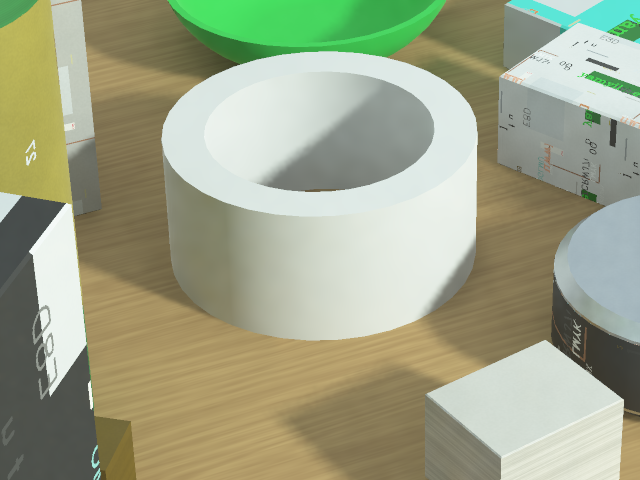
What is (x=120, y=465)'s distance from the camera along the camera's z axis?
646 mm

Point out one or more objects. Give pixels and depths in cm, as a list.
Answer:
- block [524, 422]: 63.2 cm

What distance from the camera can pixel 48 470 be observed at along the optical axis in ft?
1.65

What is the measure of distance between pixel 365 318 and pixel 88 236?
0.372ft

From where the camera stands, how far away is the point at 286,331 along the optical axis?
0.72 metres

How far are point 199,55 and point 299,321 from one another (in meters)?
0.19

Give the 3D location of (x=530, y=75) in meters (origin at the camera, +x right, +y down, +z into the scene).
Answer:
(0.074, -0.058, 0.781)

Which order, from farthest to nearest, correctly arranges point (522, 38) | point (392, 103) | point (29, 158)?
1. point (522, 38)
2. point (392, 103)
3. point (29, 158)

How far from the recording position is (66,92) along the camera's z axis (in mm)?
755

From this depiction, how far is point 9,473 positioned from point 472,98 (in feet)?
1.30

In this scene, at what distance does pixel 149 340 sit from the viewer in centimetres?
72.2

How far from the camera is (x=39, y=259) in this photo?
1.570ft

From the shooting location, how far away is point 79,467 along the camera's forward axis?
52.0cm

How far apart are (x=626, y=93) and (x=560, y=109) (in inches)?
0.92

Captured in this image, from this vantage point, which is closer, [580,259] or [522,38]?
[580,259]

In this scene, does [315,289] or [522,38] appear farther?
[522,38]

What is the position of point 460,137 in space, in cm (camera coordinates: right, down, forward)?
(4.6, -3.3, 72.8)

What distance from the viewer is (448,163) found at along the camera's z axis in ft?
2.35
